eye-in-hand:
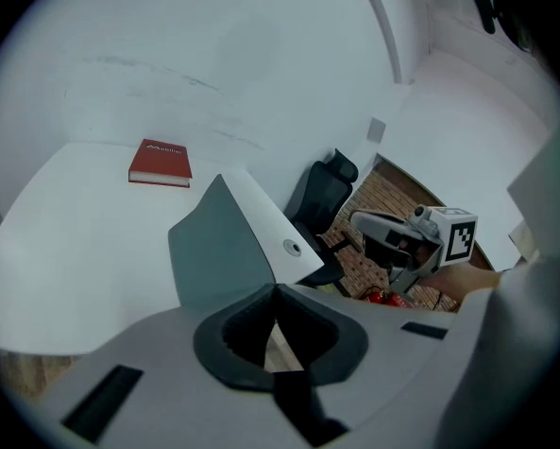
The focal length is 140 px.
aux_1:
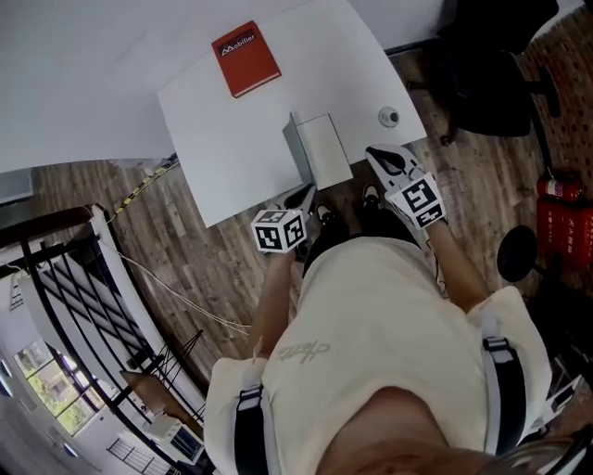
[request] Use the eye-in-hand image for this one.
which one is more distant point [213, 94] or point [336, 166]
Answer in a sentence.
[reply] Comparing how far point [213, 94] and point [336, 166] are from the camera, the farther is point [336, 166].
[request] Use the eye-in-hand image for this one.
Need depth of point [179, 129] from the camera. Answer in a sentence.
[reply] As far as I can tell, point [179, 129] is 15.4 in from the camera.
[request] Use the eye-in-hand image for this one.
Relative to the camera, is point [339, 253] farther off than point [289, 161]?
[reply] yep
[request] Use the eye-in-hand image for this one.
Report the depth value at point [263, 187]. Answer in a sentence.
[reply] Measured from the camera, point [263, 187] is 34.7 in away.
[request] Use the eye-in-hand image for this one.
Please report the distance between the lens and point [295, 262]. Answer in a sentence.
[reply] Point [295, 262] sits 15.1 in from the camera.
